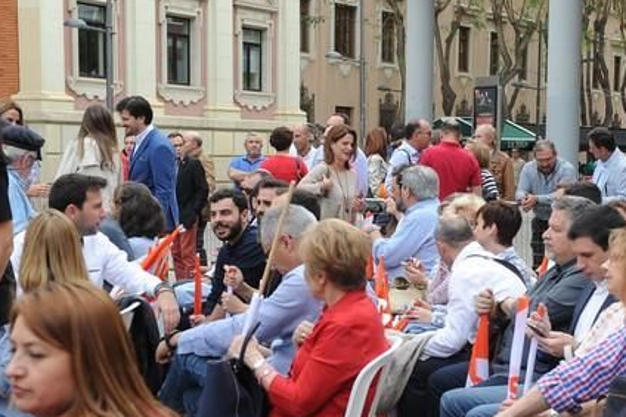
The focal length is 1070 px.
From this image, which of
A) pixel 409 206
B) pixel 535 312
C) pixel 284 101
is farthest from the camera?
pixel 284 101

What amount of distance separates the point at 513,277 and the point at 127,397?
2951mm

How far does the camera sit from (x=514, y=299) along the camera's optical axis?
4.99 meters

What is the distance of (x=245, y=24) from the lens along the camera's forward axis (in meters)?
31.8

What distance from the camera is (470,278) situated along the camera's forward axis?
5.06 meters

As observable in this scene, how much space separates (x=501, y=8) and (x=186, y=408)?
117 feet

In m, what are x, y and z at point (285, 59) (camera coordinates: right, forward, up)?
(-0.80, 32.84, 4.45)

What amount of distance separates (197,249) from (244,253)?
447cm

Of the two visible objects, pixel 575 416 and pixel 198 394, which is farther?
pixel 198 394

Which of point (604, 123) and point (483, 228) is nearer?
point (483, 228)

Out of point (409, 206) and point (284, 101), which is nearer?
point (409, 206)

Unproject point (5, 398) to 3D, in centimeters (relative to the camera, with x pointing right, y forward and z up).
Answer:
(-109, 391, -68)

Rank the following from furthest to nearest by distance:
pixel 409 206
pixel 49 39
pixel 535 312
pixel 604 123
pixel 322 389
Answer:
1. pixel 604 123
2. pixel 49 39
3. pixel 409 206
4. pixel 535 312
5. pixel 322 389

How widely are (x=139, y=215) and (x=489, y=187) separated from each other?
5078 mm

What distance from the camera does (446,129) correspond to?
34.7 ft

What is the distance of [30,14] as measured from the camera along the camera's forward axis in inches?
1052

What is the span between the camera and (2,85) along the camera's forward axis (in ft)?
89.6

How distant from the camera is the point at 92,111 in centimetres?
747

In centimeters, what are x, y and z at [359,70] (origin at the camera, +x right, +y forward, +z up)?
(177, 4094, 520)

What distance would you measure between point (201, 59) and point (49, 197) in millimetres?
25833

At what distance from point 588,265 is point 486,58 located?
44482 mm

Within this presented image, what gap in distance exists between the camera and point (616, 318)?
13.6 ft

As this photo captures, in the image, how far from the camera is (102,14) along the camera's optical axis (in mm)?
28336
